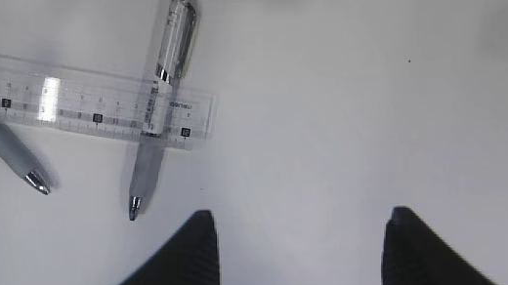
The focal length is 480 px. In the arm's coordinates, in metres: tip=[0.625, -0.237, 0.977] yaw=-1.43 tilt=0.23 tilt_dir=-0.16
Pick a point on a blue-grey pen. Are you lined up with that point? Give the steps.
Blue-grey pen: at (179, 33)
Spot straight below the gripper: (273, 101)
Error right in the image ~ -0.055 m
Error up in the image ~ 0.042 m
Image right, in the arm's axes = (cos(yaw), sin(yaw)) = (cos(-1.43), sin(-1.43)) = (0.140, -0.990)
Image up, in the arm's axes = (-sin(yaw), cos(yaw)) = (0.990, 0.140)
Move = error right * image right + error up * image up = -0.055 * (0.140, -0.990) + 0.042 * (0.990, 0.140) = (0.034, 0.060) m
New position = tip + move = (0.625, -0.237) + (0.034, 0.060) = (0.659, -0.177) m
Length of the move = sqrt(0.034**2 + 0.060**2) = 0.069 m
Lined up (within 0.02 m)? 0.069 >= 0.02, so no
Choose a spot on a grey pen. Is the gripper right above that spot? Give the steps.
Grey pen: at (5, 142)
Spot straight below the gripper: (273, 101)
Error right in the image ~ -0.154 m
Error up in the image ~ -0.021 m
Image right, in the arm's axes = (cos(yaw), sin(yaw)) = (cos(-1.43), sin(-1.43)) = (0.140, -0.990)
Image up, in the arm's axes = (-sin(yaw), cos(yaw)) = (0.990, 0.140)
Move = error right * image right + error up * image up = -0.154 * (0.140, -0.990) + (-0.021) * (0.990, 0.140) = (-0.042, 0.150) m
New position = tip + move = (0.625, -0.237) + (-0.042, 0.150) = (0.583, -0.087) m
Length of the move = sqrt((-0.042)**2 + 0.150**2) = 0.156 m
Lined up (within 0.02 m)? 0.156 >= 0.02, so no
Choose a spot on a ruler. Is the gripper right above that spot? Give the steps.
Ruler: at (31, 92)
Spot straight below the gripper: (273, 101)
Error right in the image ~ -0.139 m
Error up in the image ~ 0.009 m
Image right, in the arm's axes = (cos(yaw), sin(yaw)) = (cos(-1.43), sin(-1.43)) = (0.140, -0.990)
Image up, in the arm's axes = (-sin(yaw), cos(yaw)) = (0.990, 0.140)
Move = error right * image right + error up * image up = -0.139 * (0.140, -0.990) + 0.009 * (0.990, 0.140) = (-0.011, 0.139) m
New position = tip + move = (0.625, -0.237) + (-0.011, 0.139) = (0.614, -0.098) m
Length of the move = sqrt((-0.011)**2 + 0.139**2) = 0.139 m
Lined up (within 0.02 m)? 0.139 >= 0.02, so no
